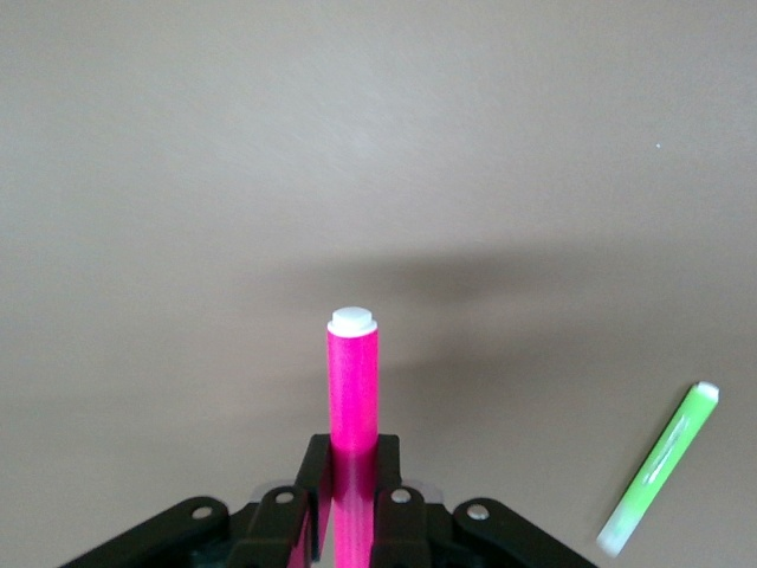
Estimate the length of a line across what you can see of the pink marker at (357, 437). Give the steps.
Actual size ≈ 1.5 cm
Edges: (330, 437), (377, 437)
Apparent size = 377 − 330 = 47 px
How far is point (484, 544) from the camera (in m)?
0.100
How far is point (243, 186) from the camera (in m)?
0.277
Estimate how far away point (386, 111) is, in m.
0.264
